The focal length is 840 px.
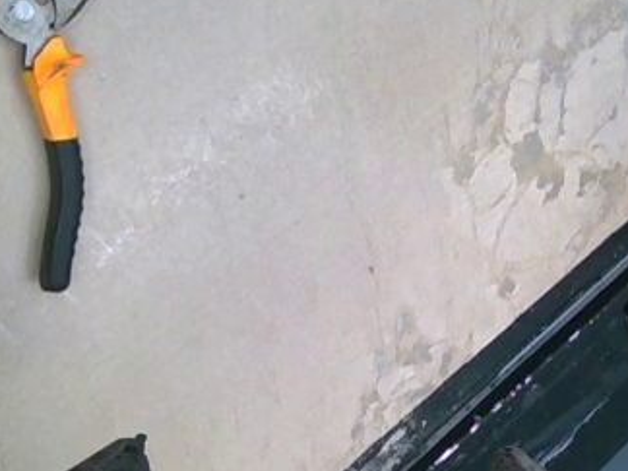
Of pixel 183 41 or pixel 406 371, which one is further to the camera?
pixel 406 371

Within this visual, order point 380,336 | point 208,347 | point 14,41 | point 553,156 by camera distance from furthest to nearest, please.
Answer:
point 553,156, point 380,336, point 208,347, point 14,41

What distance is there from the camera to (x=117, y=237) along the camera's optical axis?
351mm

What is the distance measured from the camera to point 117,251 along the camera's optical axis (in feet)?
1.155

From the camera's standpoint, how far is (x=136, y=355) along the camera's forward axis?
366 millimetres

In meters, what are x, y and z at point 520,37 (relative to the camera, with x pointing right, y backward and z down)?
(0.108, -0.439, -0.102)

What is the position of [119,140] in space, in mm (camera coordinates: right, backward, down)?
(-77, -342, -37)

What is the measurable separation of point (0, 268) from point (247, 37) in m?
0.137

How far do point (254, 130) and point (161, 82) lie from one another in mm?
47

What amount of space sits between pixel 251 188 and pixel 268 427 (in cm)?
12.1

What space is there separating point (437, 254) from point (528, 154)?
0.256ft

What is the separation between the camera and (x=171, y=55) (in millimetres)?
346

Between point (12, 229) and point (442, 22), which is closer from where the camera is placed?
point (12, 229)

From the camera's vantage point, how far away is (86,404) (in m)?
0.358

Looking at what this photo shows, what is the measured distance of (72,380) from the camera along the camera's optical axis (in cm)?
35.4

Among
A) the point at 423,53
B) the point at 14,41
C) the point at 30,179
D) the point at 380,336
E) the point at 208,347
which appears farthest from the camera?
the point at 380,336

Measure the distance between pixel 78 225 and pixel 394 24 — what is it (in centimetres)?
17.2

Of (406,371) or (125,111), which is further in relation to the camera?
(406,371)

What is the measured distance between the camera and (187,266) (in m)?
0.370

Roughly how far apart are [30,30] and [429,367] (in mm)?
267

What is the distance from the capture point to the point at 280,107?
0.376 m

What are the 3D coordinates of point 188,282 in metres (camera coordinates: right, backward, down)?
(-0.055, -0.372, 0.021)

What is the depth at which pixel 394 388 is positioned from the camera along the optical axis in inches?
17.69
